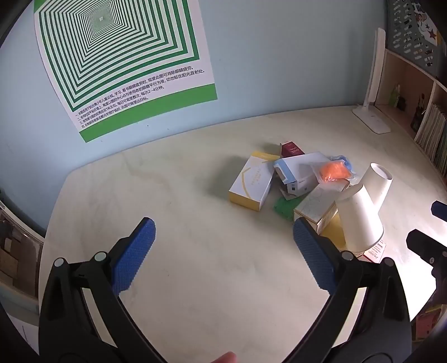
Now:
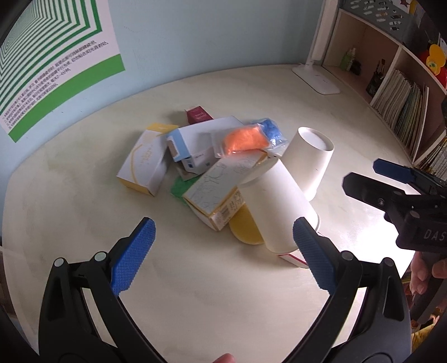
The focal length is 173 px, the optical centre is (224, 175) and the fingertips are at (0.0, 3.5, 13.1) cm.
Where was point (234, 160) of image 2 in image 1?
[329, 186]
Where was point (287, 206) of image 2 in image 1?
[368, 218]
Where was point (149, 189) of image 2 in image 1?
[260, 204]
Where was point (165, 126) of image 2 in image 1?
[266, 155]
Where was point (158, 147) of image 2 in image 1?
[266, 171]
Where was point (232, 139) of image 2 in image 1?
[327, 170]
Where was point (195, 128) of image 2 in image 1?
[295, 159]
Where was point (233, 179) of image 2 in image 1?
[330, 199]
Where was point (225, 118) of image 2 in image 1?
[314, 153]
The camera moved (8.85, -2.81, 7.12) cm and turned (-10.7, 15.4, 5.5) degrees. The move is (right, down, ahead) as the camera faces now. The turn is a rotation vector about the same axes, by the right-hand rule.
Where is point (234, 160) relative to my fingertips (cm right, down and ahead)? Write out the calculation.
Same point in image 1: (329, 186)
Lens distortion: too large to triangulate
Depth ≈ 21.8 cm
Right of the camera = (x - centre x) × depth / focal length = (234 - 224) × 21.8 / 173 = 1.3 cm
Down from the camera = (y - centre y) × depth / focal length = (160 - 175) × 21.8 / 173 = -1.9 cm
Offset = (right, down, depth) - fingertips = (1.3, -1.9, 21.8) - (0.0, 3.5, 13.1) = (1.3, -5.4, 8.7) cm
Would the fingertips close on that exact spot? no
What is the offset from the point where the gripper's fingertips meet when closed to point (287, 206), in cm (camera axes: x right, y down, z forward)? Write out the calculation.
Same point in image 1: (368, 218)
Lens distortion: too large to triangulate
Depth ≈ 15.6 cm
Right of the camera ≈ 6.0 cm
Down from the camera ≈ 3.0 cm
Offset = (right, down, depth) - fingertips = (6.0, 3.0, 15.6) - (0.0, 3.5, 13.1) = (6.0, -0.5, 2.5) cm
Would the fingertips close on that exact spot? no
